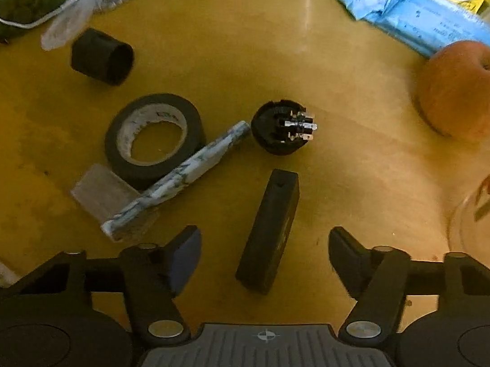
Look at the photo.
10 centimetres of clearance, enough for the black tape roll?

Yes.

